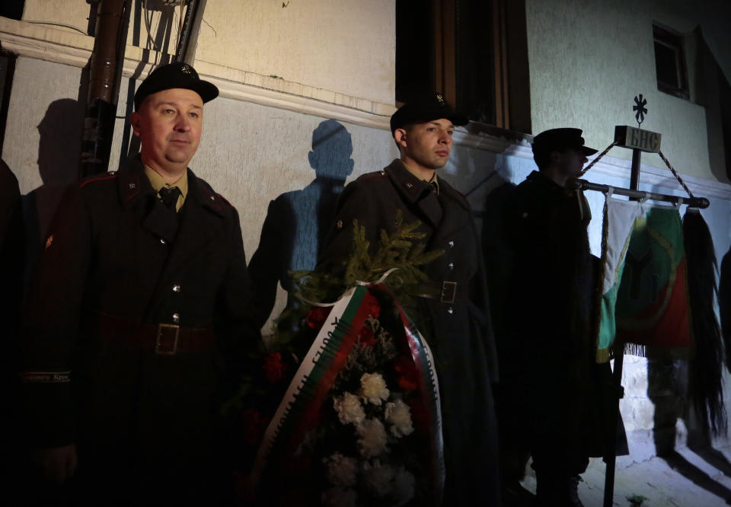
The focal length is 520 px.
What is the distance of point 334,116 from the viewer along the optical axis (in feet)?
11.0

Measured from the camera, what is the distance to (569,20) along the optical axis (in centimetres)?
469

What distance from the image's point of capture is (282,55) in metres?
3.25

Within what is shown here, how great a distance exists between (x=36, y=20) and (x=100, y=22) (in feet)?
1.09

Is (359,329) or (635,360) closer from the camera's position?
(359,329)

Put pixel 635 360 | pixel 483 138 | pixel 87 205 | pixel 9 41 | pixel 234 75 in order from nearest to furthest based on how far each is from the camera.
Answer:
pixel 87 205
pixel 9 41
pixel 234 75
pixel 483 138
pixel 635 360

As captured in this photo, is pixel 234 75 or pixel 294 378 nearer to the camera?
pixel 294 378

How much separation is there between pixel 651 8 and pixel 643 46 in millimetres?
461

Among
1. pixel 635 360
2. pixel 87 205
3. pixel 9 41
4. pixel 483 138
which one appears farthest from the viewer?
pixel 635 360

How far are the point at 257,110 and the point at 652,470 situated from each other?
163 inches

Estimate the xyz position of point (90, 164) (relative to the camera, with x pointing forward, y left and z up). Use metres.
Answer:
(2.41, 1.27, 0.41)

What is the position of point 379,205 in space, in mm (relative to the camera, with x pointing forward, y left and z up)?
(2664, -72, 243)

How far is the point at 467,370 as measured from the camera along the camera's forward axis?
2.59 metres

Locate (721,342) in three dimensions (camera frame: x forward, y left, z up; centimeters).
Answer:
(415, -283, -71)

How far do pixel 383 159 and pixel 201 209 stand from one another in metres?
1.66

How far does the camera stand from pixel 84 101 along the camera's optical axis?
8.64ft

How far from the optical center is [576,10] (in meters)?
4.75

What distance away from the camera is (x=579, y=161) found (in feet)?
12.1

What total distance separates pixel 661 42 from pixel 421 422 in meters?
5.30

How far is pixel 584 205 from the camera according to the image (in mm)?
3160

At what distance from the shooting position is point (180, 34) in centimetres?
275

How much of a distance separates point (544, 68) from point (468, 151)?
1.28 meters

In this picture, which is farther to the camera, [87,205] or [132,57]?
[132,57]
